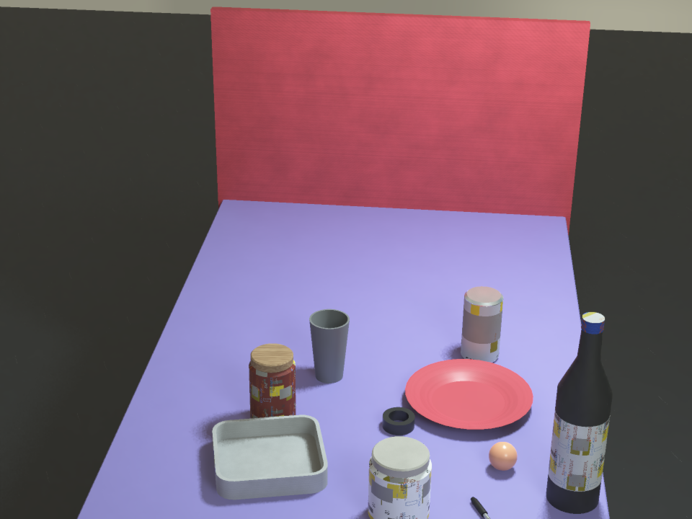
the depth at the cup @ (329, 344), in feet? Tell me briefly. 6.6 feet from the camera.
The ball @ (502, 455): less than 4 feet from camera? No.
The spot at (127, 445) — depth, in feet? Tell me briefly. About 6.2 feet from the camera.
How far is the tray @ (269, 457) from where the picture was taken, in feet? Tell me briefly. 6.1 feet from the camera.
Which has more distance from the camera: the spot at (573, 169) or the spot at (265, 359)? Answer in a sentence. It's the spot at (573, 169).
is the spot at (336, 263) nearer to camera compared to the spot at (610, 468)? Yes.
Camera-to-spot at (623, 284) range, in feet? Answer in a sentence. Its depth is about 12.3 feet.
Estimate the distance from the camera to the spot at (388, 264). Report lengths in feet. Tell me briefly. Looks like 8.0 feet.
